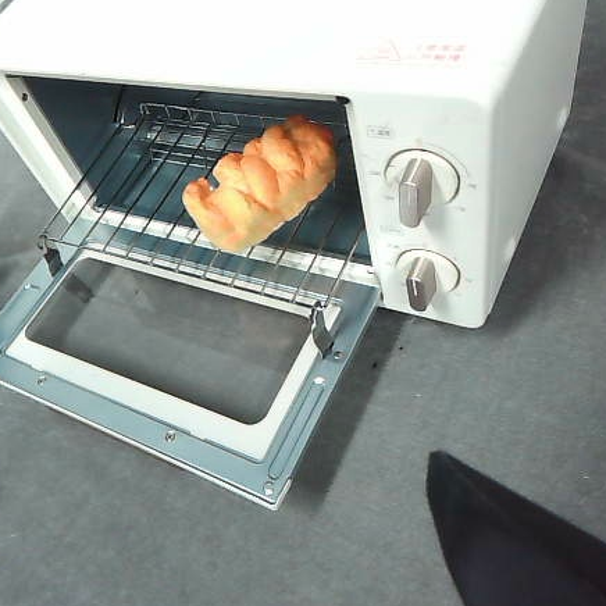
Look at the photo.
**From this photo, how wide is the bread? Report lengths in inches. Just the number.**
2.2

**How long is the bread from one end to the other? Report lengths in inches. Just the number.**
4.1

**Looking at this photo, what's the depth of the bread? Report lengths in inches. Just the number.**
15.6

